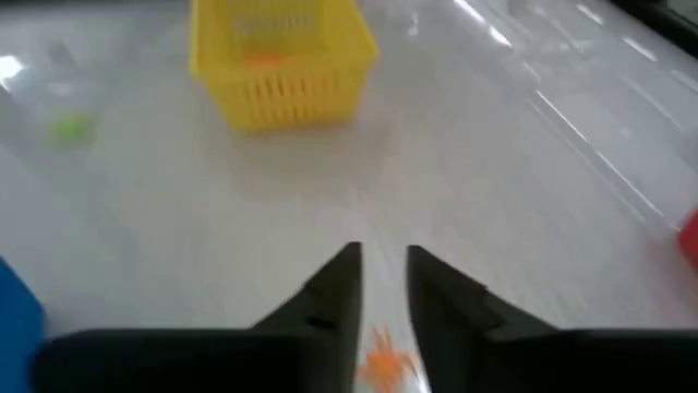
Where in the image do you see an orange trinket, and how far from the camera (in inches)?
(x=384, y=361), 7 inches

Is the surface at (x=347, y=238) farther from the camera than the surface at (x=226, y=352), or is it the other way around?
the surface at (x=347, y=238)

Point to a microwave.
no microwave visible

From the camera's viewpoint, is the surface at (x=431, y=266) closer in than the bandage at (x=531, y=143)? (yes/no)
not in view

